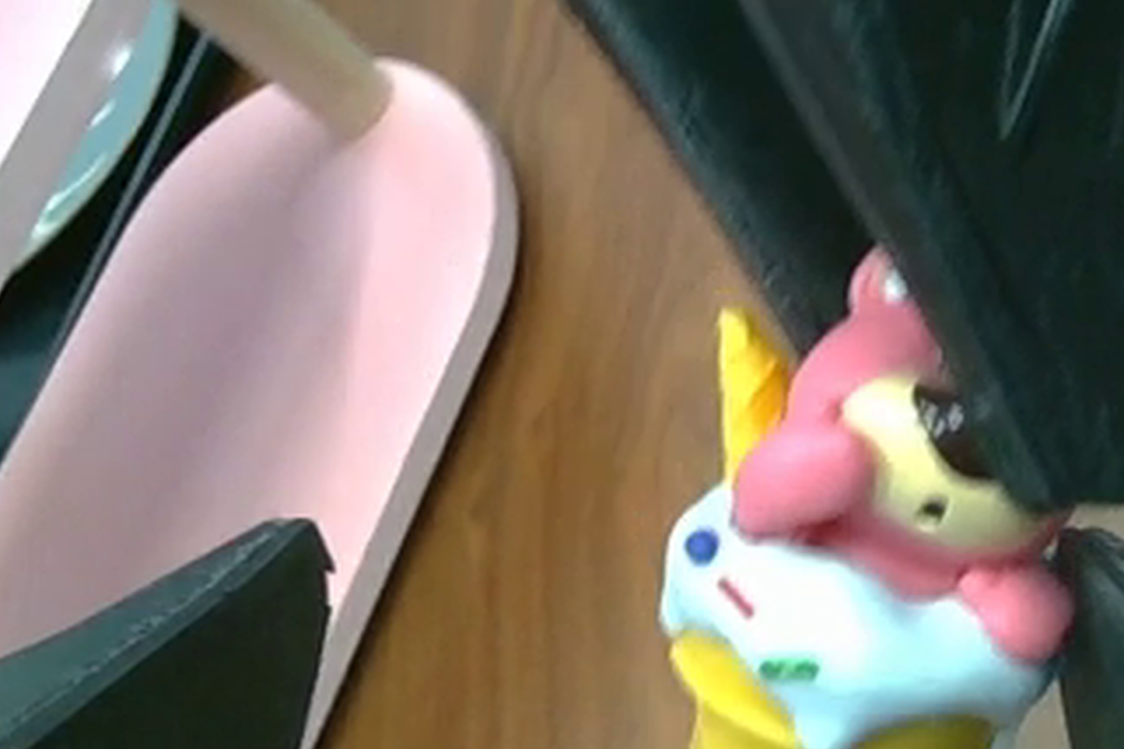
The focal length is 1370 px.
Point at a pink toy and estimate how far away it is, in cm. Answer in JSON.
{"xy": [873, 477], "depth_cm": 12.4}
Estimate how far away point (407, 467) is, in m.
0.439
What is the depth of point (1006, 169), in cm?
11.0
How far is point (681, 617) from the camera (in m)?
0.132
